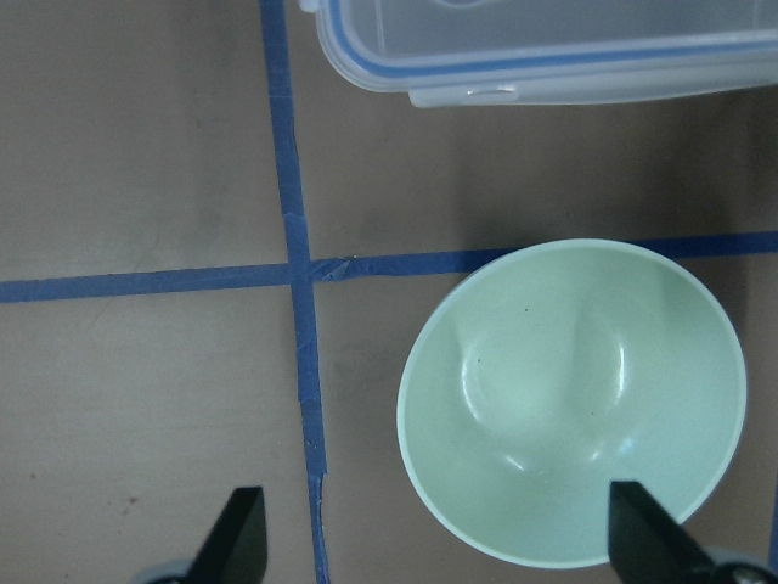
(1) If I wanted my jaws lined up with the green bowl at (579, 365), how far would I slide sideways (centimetres)?
Solution: Estimate: 7.4 cm to the right.
(2) What is the up/down distance the TCP must travel in the tool frame to align with the green bowl (centimetres)?
Solution: Shift 1.4 cm up to line up.
(3) find the forward offset of the green bowl from the fingertips along the tool axis
(Unit: centimetres)
Solution: 10.5 cm along the approach axis.
